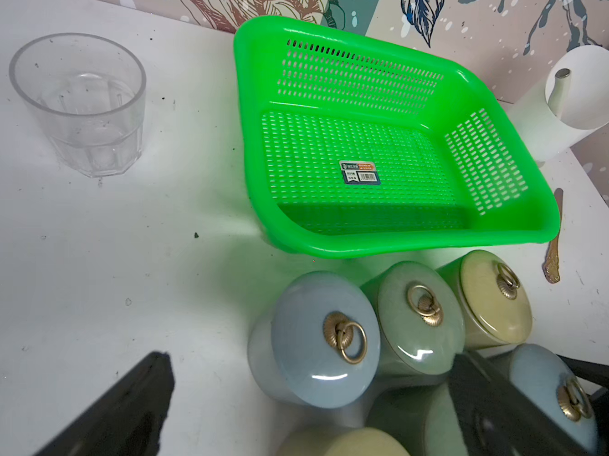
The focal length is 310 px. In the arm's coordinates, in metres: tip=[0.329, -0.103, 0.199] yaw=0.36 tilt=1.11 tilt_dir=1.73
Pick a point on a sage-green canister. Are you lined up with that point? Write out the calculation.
Sage-green canister: at (414, 302)
Where the gripper would land if lowered straight down: (225, 395)
Gap right in the picture: about 0.117 m
Gap up in the picture: about 0.053 m
Picture right, in the arm's axes = (cos(yaw), sin(yaw)) = (cos(0.36), sin(0.36)) = (0.936, 0.352)
Picture up, in the arm's axes = (-sin(yaw), cos(yaw)) = (-0.352, 0.936)
Move = gap right * picture right + gap up * picture up = 0.117 * (0.936, 0.352) + 0.053 * (-0.352, 0.936) = (0.091, 0.091) m
Target = tip + move = (0.329, -0.103) + (0.091, 0.091) = (0.420, -0.012) m
Distance to move = sqrt(0.091^2 + 0.091^2) = 0.129 m
Lined up (within 0.02 m)? 0.129 >= 0.02, so no
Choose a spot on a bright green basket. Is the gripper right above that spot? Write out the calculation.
Bright green basket: at (341, 95)
Where the gripper would land if lowered straight down: (225, 395)
Gap right in the picture: about 0.098 m
Gap up in the picture: about 0.322 m
Picture right, in the arm's axes = (cos(yaw), sin(yaw)) = (cos(0.36), sin(0.36)) = (0.936, 0.352)
Picture up, in the arm's axes = (-sin(yaw), cos(yaw)) = (-0.352, 0.936)
Move = gap right * picture right + gap up * picture up = 0.098 * (0.936, 0.352) + 0.322 * (-0.352, 0.936) = (-0.022, 0.336) m
Target = tip + move = (0.329, -0.103) + (-0.022, 0.336) = (0.307, 0.233) m
Distance to move = sqrt((-0.022)^2 + 0.336^2) = 0.337 m
Lined up (within 0.02 m)? 0.337 >= 0.02, so no
